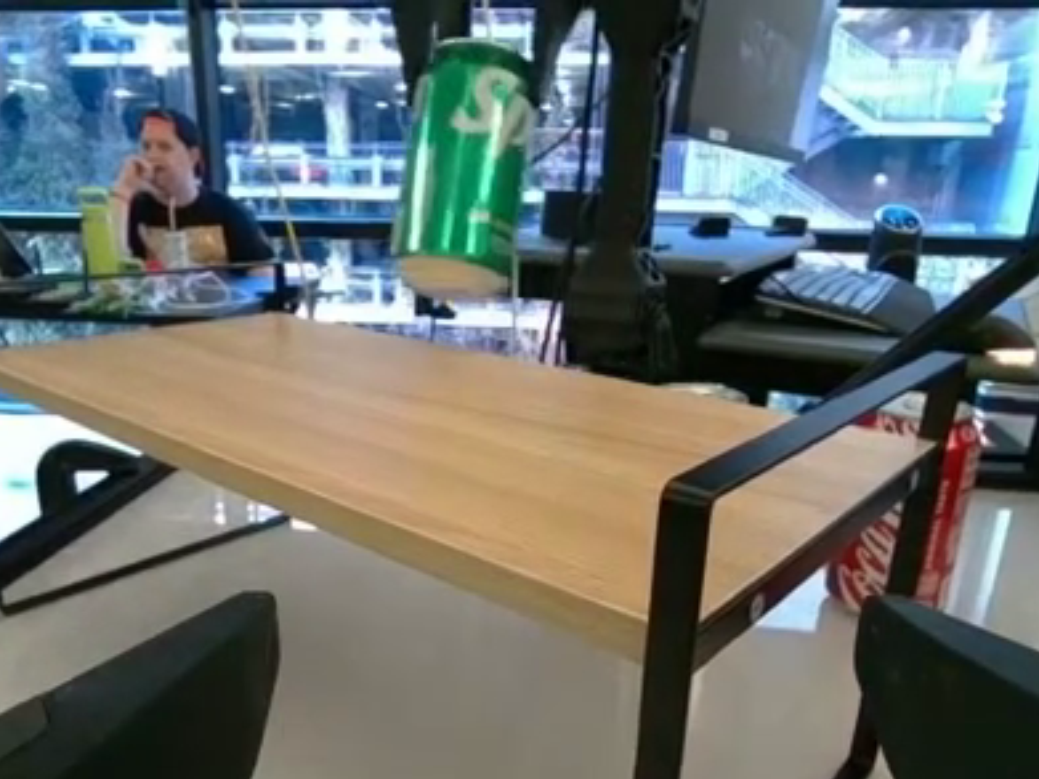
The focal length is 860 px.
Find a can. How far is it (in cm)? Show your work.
Position in the image: (469, 155)
Edges: (404, 162), (525, 175)
Size in pixels = √((525 − 404)² + (175 − 162)²) = 122 px
Actual size ≈ 6.3 cm
Distance = focal length × actual size / size in pixels = 860 × 6.3 / 122 = 44.4 cm
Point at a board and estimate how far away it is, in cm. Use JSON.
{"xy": [405, 437], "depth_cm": 32.8}
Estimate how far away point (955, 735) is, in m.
0.084
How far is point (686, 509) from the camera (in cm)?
16.9
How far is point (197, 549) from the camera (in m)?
0.576
